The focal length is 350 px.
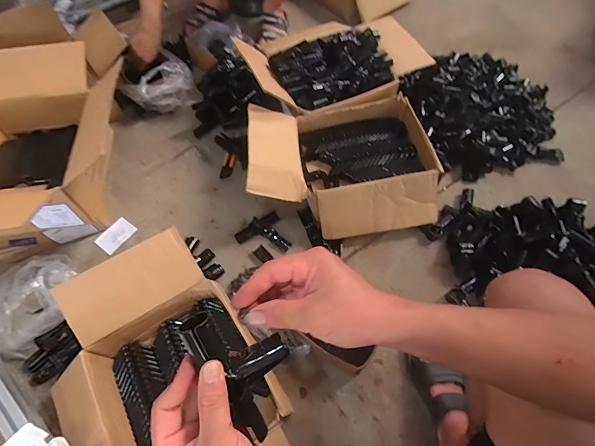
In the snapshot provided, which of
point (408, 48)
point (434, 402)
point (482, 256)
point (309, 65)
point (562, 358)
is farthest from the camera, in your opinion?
point (408, 48)

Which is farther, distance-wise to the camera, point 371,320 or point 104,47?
point 104,47

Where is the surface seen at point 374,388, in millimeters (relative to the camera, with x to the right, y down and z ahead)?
(167, 356, 748)

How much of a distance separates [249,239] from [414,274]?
1.412ft

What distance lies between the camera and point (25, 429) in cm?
55.5

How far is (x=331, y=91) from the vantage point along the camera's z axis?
3.213ft

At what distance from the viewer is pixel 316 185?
929 mm

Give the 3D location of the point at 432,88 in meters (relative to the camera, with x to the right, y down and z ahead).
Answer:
(0.426, -0.426, 1.095)

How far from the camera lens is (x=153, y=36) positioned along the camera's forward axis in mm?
1176

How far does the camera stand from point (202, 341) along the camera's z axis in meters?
0.305

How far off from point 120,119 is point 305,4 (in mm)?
978

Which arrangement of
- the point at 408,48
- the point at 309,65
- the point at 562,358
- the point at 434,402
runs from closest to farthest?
the point at 562,358 < the point at 434,402 < the point at 309,65 < the point at 408,48

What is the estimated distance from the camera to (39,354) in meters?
0.794

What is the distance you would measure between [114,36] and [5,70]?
1.119 ft

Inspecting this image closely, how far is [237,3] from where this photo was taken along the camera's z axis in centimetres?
151.3

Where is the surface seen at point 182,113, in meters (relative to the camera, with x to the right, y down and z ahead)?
(-0.387, -0.369, 1.162)

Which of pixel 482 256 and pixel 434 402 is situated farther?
pixel 482 256

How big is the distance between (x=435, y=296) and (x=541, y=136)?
616 mm

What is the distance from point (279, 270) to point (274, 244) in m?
0.586

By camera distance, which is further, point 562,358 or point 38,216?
point 38,216

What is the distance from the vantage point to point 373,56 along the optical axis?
102.4 centimetres

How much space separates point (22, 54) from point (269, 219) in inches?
29.62

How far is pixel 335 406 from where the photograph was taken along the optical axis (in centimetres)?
73.4
